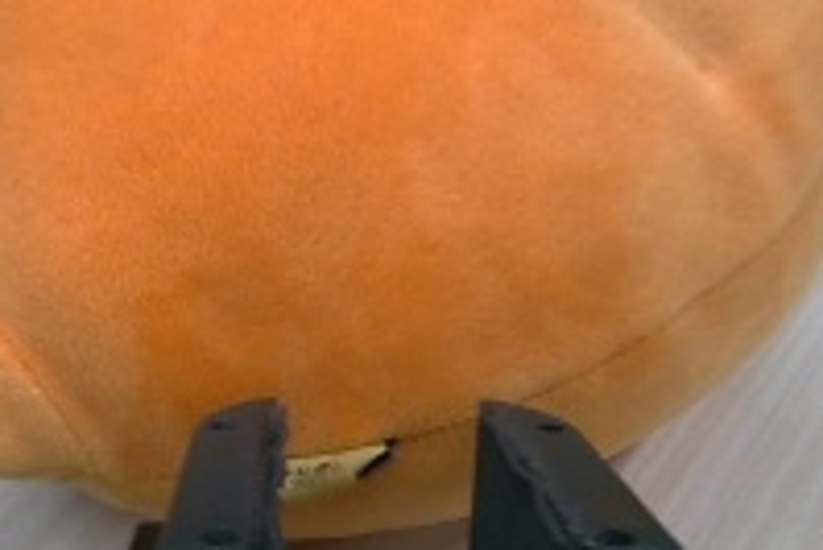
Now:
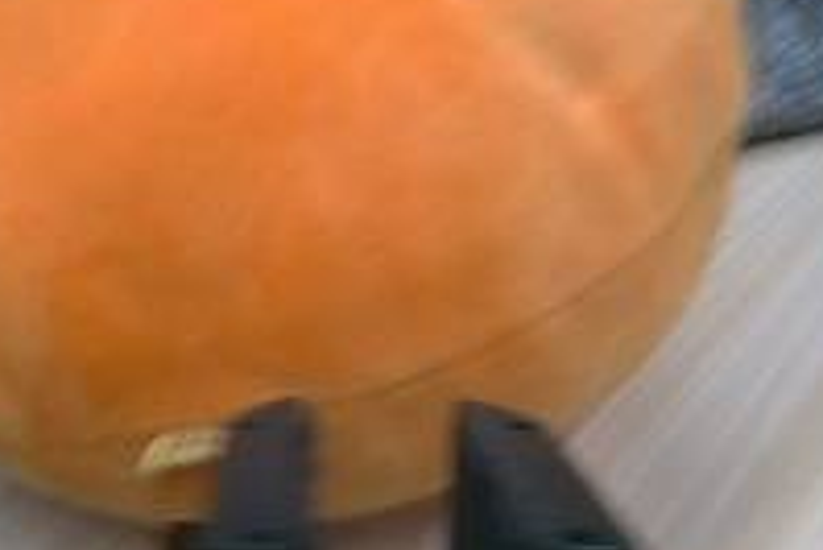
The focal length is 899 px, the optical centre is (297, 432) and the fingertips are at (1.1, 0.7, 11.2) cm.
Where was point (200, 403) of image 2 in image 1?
[305, 430]
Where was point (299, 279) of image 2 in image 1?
[412, 297]
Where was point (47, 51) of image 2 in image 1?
[117, 52]
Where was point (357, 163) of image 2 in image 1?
[472, 166]
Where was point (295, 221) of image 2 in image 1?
[407, 234]
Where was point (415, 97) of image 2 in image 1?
[533, 86]
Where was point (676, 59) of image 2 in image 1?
[815, 19]
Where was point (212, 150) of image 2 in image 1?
[314, 161]
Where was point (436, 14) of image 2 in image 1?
out of view
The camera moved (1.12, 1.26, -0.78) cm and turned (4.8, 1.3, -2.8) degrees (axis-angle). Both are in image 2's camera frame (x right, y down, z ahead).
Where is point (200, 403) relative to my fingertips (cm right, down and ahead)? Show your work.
In image 1: (305, 430)
Lens distortion: small
Without the rotation = (305, 430) rotated by (-4.8, -1.3, 2.8) degrees = (283, 505)
Shift in y = 505 − 403 = 102 px
Pixels from centre = 505 − 432 = 73 px
Depth = (focal length × move down − pixels from centre × move ahead) ÷ shift = (899 × 1.26 − 73 × (-0.78)) ÷ 102 = (1132.74 − (-56.94)) ÷ 102 = 1189.68 ÷ 102 = 11.7 cm
Right of the camera = (x − centre x) × depth ÷ focal length = (200 − 297) × 11.7 ÷ 899 = -1.3 cm
Down from the camera = (y − centre y) × depth ÷ focal length = (403 − 432) × 11.7 ÷ 899 = -0.4 cm
Offset = (right, down, depth) − fingertips = (-1.3, -0.4, 11.7) − (1.1, 0.7, 11.2) = (-2.4, -1.1, 0.5) cm
If I closed now, would that point be between the fingertips? maybe
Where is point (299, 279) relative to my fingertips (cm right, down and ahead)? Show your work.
In image 1: (412, 297)
Lens distortion: small
Without the rotation = (412, 297) rotated by (-4.8, -1.3, 2.8) degrees = (395, 379)
Shift in y = 379 − 279 = 100 px
Pixels from centre = 379 − 432 = -53 px
Depth = (focal length × move down − pixels from centre × move ahead) ÷ shift = (899 × 1.26 − (-53) × (-0.78)) ÷ 100 = (1132.74 − 41.34) ÷ 100 = 1091.4 ÷ 100 = 10.9 cm
Right of the camera = (x − centre x) × depth ÷ focal length = (299 − 297) × 10.9 ÷ 899 = 0.0 cm
Down from the camera = (y − centre y) × depth ÷ focal length = (279 − 432) × 10.9 ÷ 899 = -1.9 cm
Offset = (right, down, depth) − fingertips = (0.0, -1.9, 10.9) − (1.1, 0.7, 11.2) = (-1.1, -2.6, -0.3) cm
If I closed now, would that point be between the fingertips? no
